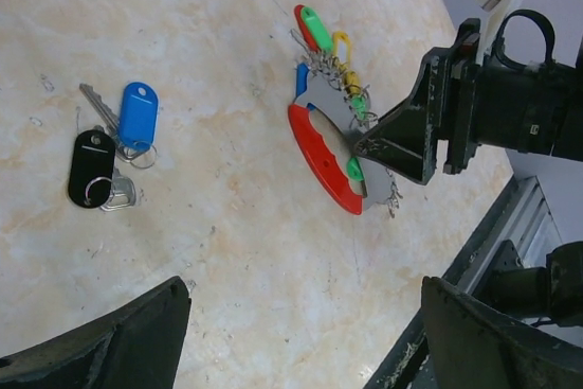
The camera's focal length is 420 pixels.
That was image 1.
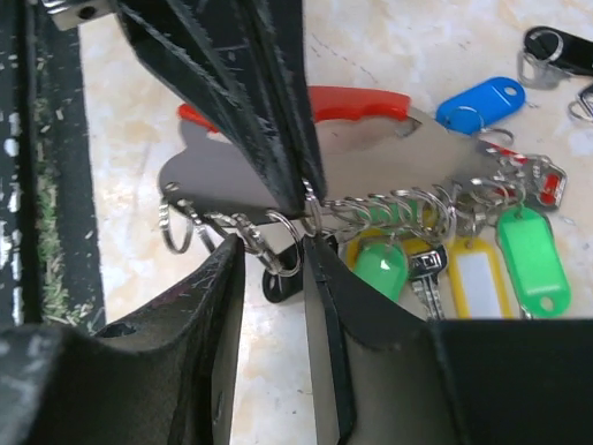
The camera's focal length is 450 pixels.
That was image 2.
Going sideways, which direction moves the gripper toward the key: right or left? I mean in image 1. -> Left.
